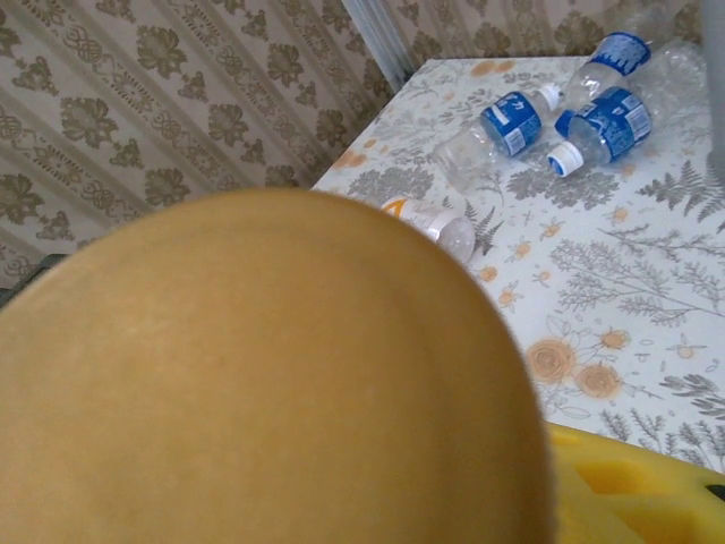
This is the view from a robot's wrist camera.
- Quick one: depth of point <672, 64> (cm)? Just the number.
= 42.2
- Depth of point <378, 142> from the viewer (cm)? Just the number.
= 73.1
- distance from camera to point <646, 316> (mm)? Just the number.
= 356
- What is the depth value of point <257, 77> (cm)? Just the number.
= 71.4
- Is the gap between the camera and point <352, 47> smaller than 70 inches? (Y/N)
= Y
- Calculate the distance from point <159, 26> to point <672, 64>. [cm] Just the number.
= 62.9
